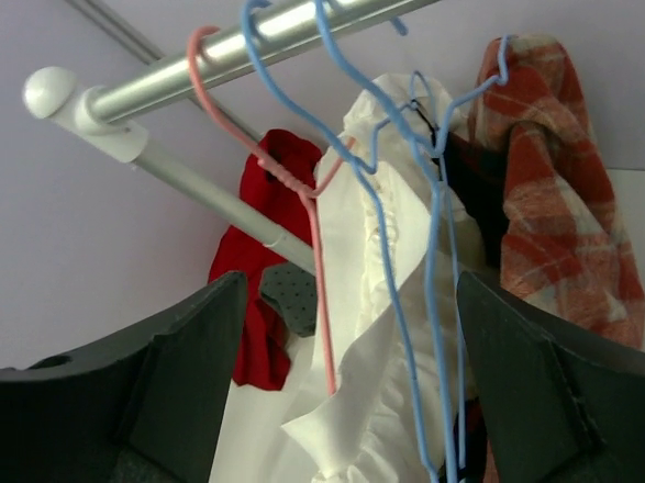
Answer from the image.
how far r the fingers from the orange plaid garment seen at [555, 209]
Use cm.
18.5 centimetres

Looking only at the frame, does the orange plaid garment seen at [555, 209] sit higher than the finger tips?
yes

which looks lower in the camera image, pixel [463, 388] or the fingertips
pixel [463, 388]

